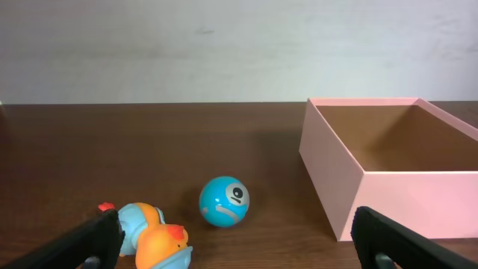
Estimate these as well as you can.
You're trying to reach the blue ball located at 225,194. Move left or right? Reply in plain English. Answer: To grasp the blue ball located at 225,194, the jaws have to slide left.
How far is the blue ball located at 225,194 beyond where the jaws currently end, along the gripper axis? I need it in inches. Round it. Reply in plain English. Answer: The approach-axis offset between the TCP and the blue ball located at 225,194 is 5 inches.
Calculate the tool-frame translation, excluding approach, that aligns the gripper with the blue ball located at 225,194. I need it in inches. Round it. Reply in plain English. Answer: Aligning the claw with the blue ball located at 225,194 in the gripper's own frame takes 1 inch to the left and 4 inches down.
